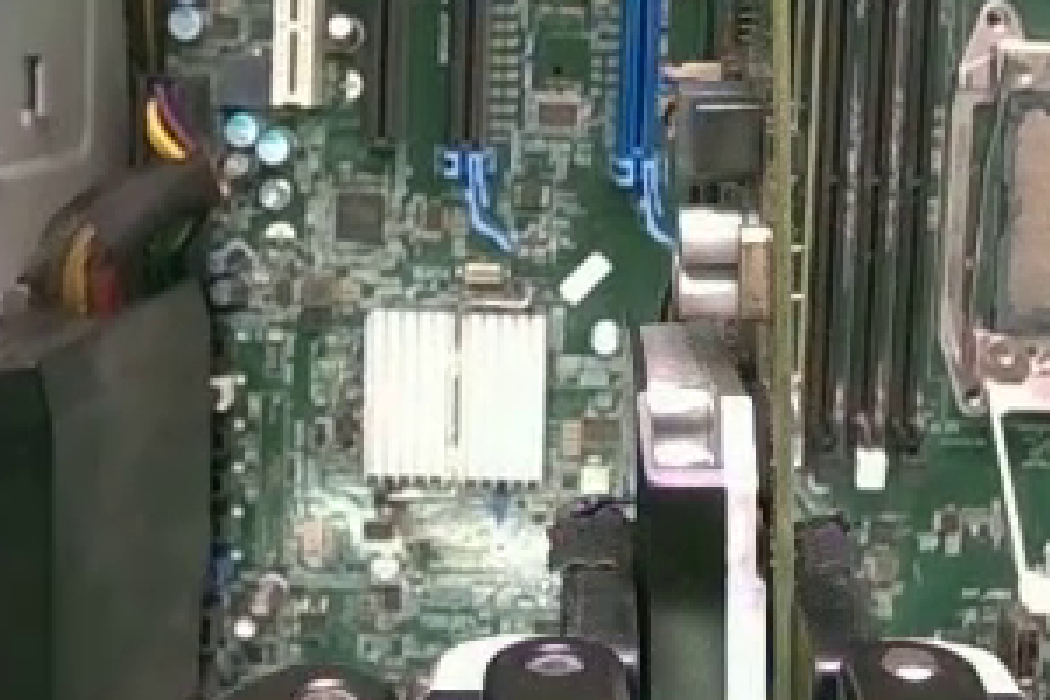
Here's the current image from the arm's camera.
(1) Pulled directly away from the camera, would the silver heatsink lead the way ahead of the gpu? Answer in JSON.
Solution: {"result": "yes"}
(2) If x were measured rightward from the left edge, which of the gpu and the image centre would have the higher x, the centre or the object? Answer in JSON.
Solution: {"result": "the object"}
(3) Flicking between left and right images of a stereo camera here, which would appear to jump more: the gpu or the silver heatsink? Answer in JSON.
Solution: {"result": "the gpu"}
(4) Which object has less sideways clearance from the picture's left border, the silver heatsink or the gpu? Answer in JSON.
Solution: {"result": "the silver heatsink"}
